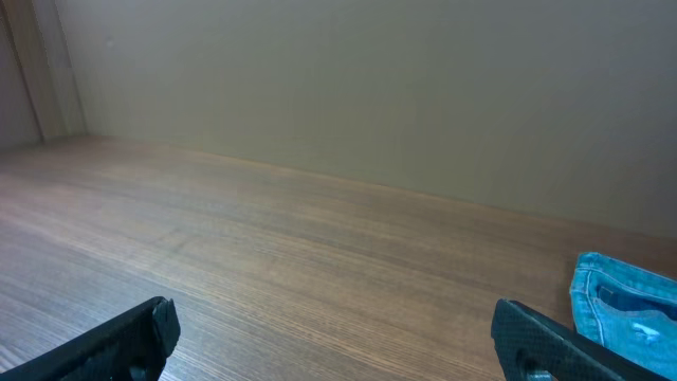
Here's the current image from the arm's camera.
Input: In the approach direction, what's the distance between the fingertips and the blue cloth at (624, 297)?
A) 20.8cm
B) 48.0cm
C) 31.6cm
Output: A)
Input: What's the left-right separation from the fingertips to the blue cloth?
A) left: 30.2cm
B) right: 30.2cm
Output: B)
